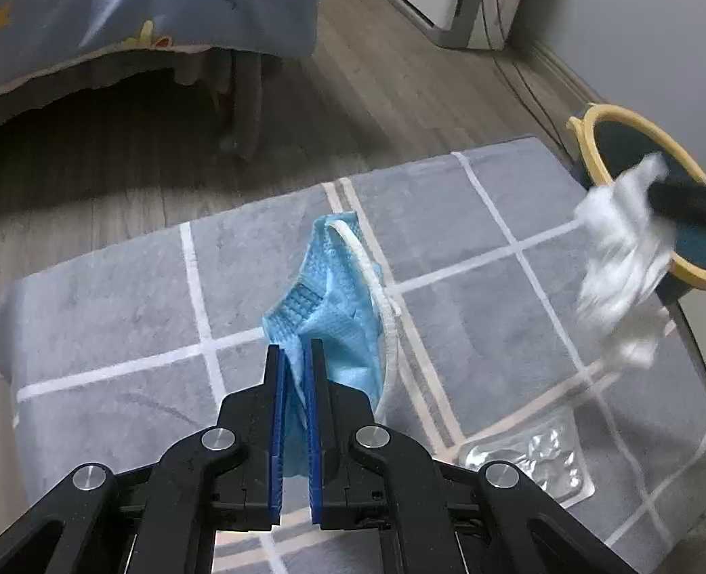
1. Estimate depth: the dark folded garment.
This image doesn't seem to have a dark folded garment in it.
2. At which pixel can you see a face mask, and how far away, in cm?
331,308, 12.3 cm
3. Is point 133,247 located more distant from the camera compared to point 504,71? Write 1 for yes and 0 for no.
0
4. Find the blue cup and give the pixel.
I can't see the blue cup here.
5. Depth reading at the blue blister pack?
I can't spot any blue blister pack.
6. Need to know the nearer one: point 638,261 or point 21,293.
Point 638,261.
